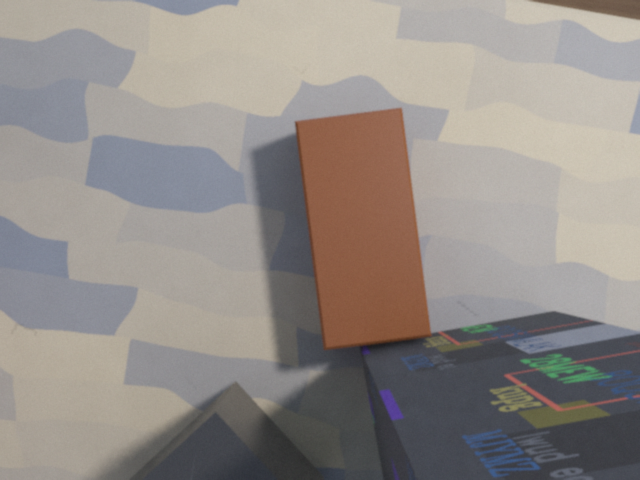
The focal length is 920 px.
<question>In this picture, how far from the camera is the box at (362, 228)? Tell me briefly.</question>
<answer>The box at (362, 228) sits 26.3 cm from the camera.</answer>
<question>is the box at (362, 228) thinner than 6 cm across
Answer yes or no.</question>
<answer>Yes.</answer>
<question>What is the longest measurement of the box at (362, 228)? Tell me briefly.</question>
<answer>At full length, the box at (362, 228) measures close to 6.6 cm.</answer>
